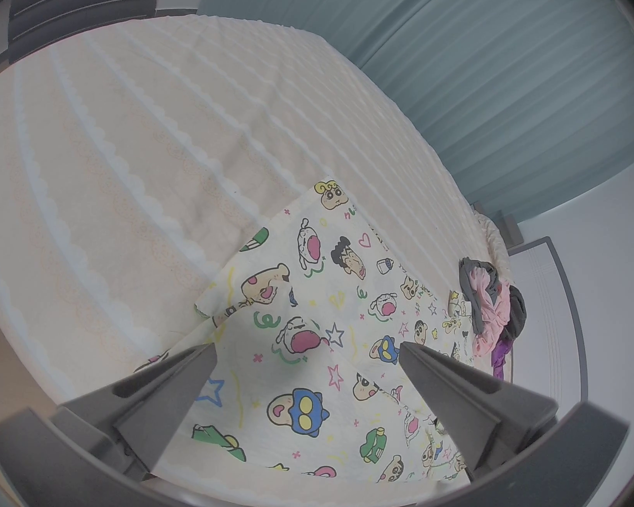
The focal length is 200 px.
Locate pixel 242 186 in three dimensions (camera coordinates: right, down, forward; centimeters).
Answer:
(-8.1, -7.3, 20.5)

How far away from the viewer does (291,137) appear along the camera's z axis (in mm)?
282

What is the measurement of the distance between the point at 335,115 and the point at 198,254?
1.400ft

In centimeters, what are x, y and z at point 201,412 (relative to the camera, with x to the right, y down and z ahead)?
(-7.7, 11.0, 10.2)

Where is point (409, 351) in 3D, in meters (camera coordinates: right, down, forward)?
(0.043, 0.045, 0.084)

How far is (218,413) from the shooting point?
108 mm

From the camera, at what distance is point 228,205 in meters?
0.19

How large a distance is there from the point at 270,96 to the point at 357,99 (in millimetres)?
399

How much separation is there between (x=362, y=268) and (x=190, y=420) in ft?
0.80

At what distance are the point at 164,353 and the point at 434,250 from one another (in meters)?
0.53

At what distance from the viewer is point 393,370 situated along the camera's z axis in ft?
0.79

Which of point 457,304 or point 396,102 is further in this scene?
point 396,102

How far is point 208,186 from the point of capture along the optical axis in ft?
0.59

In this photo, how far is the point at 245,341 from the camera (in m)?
0.14

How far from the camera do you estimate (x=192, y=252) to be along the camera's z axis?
15.3 centimetres

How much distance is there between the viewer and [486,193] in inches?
50.98

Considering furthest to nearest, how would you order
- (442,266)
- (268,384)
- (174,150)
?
(442,266) → (174,150) → (268,384)

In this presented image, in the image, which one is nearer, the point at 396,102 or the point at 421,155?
the point at 421,155

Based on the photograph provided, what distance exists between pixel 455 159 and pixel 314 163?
4.729 feet

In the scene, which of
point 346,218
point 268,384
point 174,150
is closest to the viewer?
point 268,384

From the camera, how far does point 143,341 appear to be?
0.11 m

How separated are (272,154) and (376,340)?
0.911ft

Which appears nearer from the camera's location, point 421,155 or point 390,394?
point 390,394
